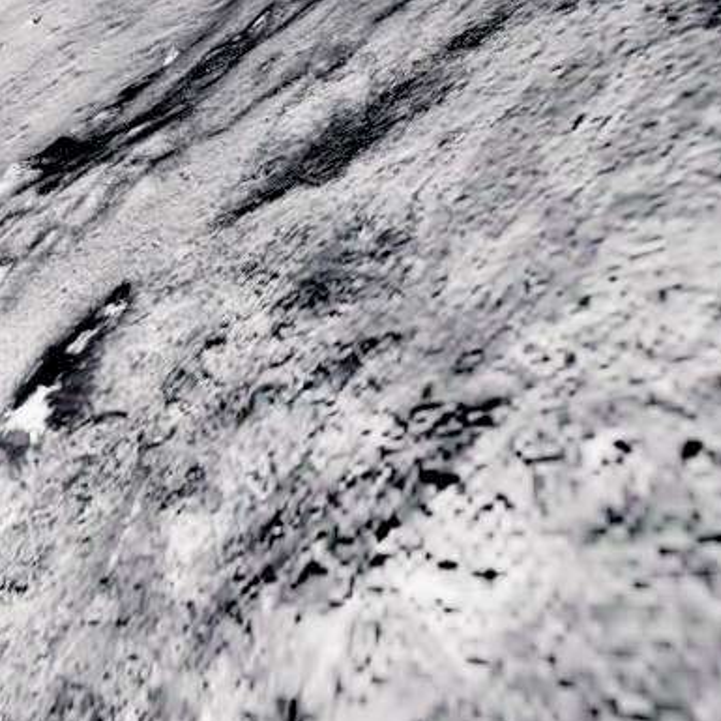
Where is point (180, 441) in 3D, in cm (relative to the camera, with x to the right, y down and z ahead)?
(-60, 26, 205)

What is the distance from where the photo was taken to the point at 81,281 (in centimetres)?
336

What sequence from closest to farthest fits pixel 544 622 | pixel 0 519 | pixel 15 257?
pixel 544 622, pixel 0 519, pixel 15 257

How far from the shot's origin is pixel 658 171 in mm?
1382

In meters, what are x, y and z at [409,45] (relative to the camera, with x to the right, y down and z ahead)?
(0.23, -1.51, 2.70)

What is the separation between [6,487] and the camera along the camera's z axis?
8.25 feet

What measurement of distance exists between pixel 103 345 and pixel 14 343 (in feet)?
3.80

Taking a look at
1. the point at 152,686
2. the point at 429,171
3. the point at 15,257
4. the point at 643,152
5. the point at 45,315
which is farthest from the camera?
the point at 15,257

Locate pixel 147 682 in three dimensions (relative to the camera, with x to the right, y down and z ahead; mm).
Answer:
(-546, 806, 1650)

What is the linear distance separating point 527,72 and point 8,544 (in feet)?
8.51

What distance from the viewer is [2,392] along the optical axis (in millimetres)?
3148

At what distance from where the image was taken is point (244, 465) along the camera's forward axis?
1.79m

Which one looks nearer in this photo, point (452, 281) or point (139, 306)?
point (452, 281)

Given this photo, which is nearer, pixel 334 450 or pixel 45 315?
pixel 334 450

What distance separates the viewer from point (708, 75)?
144 centimetres

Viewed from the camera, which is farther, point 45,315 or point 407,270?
point 45,315

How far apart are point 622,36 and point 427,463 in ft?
4.72

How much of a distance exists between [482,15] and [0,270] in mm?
3769

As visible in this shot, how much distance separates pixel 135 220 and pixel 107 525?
199 centimetres

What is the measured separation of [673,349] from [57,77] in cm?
4613

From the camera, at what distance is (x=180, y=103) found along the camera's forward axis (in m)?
4.75

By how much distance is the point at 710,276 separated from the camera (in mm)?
1176

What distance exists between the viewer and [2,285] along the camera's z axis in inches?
163
